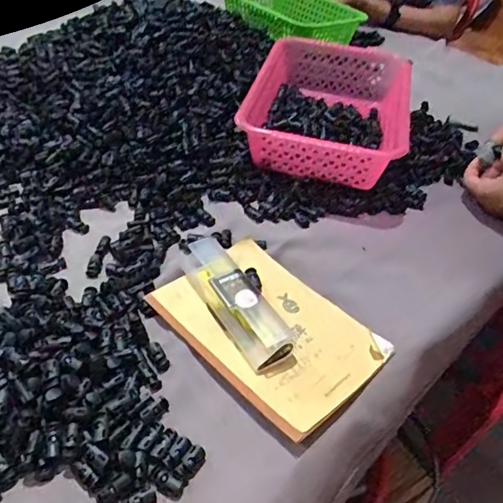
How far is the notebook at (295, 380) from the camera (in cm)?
48.9
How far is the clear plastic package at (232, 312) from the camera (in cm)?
48.8
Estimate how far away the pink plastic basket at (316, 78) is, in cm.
70.7
